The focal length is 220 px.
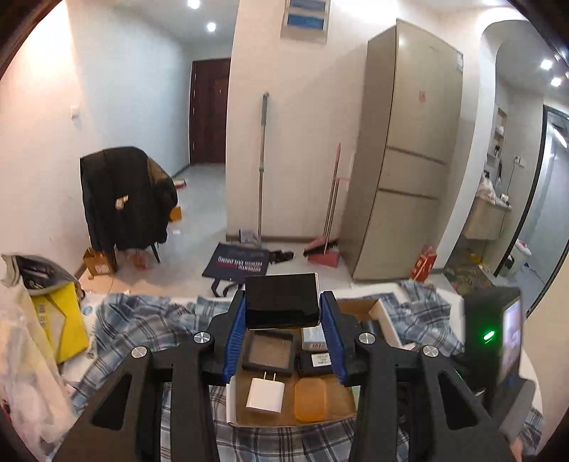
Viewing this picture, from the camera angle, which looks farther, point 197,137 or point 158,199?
point 197,137

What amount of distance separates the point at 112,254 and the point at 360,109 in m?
2.093

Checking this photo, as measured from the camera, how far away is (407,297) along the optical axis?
39.9 centimetres

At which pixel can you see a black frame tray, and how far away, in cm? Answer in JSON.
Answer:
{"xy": [269, 353], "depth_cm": 27.7}

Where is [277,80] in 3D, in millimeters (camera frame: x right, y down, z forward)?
(-42, -1072, 1179)

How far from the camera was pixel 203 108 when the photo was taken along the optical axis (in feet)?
10.866

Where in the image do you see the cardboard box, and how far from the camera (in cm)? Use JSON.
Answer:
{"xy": [377, 309], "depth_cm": 33.0}

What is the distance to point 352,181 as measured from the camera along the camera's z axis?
1520 millimetres

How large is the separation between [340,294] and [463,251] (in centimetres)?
264.2

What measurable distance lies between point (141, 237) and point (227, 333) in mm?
1371

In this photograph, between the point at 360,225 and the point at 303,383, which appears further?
the point at 360,225

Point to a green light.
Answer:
[489, 336]

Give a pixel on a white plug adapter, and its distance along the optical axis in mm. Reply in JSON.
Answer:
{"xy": [265, 395], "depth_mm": 210}

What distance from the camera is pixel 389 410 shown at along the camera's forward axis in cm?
4.0

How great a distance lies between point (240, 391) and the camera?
0.230 meters

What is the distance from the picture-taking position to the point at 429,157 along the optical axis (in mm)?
1014

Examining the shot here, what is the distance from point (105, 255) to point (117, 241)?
279mm

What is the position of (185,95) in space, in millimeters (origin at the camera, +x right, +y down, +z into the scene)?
(-1765, -2572, 2975)

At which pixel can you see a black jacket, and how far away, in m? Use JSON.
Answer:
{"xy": [125, 199], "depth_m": 0.999}

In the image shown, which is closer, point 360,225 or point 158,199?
point 158,199

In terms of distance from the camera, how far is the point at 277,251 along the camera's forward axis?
1.695 metres

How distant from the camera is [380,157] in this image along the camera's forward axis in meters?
1.088

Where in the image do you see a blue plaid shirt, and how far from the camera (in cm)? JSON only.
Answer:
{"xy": [142, 331], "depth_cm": 26.4}
